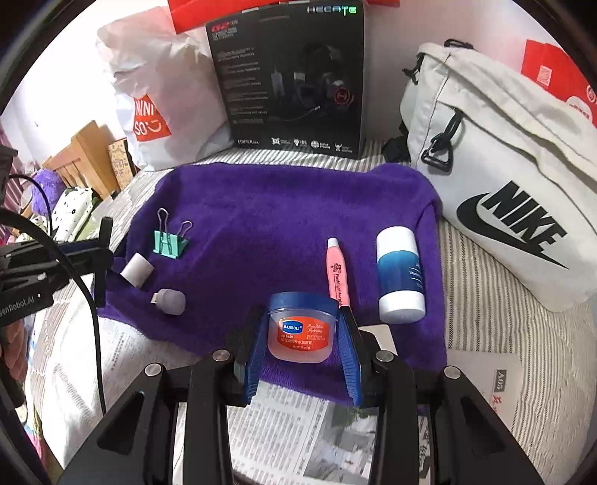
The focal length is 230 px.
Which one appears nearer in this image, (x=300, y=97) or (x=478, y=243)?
(x=478, y=243)

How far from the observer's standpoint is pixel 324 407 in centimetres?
14.3

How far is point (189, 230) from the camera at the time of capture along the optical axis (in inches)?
9.86

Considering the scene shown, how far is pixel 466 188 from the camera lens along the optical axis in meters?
0.176

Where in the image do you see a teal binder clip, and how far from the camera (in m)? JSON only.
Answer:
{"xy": [170, 243], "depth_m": 0.222}

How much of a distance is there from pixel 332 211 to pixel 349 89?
0.520 feet

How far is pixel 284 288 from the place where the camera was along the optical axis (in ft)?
0.650

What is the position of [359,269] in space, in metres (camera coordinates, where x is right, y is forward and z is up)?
(0.050, 0.203, -0.014)

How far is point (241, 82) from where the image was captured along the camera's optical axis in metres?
0.249

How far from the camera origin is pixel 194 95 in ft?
0.822

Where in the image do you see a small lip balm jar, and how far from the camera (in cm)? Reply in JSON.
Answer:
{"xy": [301, 328], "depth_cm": 10.6}

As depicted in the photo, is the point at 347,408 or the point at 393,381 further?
the point at 347,408

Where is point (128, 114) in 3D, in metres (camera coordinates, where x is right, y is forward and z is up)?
(-0.302, 0.255, 0.241)

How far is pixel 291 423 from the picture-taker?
13.7 cm

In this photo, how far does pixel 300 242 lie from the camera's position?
225mm

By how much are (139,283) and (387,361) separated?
24.0cm

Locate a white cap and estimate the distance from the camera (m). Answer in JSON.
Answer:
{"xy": [137, 269], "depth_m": 0.195}

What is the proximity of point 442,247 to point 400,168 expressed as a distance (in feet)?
0.323

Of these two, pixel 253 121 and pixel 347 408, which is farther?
pixel 253 121

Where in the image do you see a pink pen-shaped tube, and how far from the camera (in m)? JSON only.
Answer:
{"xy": [338, 272], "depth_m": 0.189}

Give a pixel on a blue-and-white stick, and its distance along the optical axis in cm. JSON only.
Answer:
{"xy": [399, 276], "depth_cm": 15.8}

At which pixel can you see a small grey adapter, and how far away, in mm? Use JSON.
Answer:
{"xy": [172, 300], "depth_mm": 176}

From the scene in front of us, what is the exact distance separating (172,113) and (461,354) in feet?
1.449
